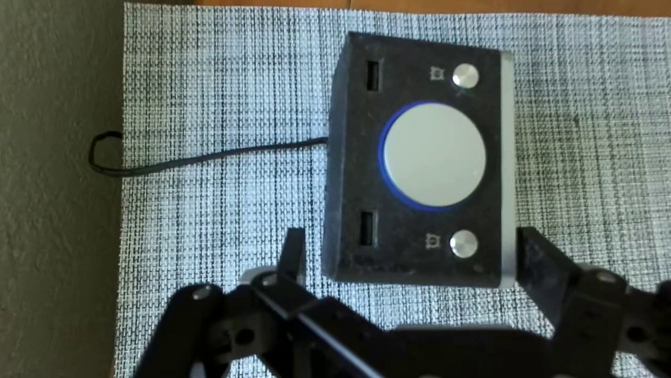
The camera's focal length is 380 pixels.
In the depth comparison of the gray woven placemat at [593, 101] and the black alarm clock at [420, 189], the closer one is the black alarm clock.
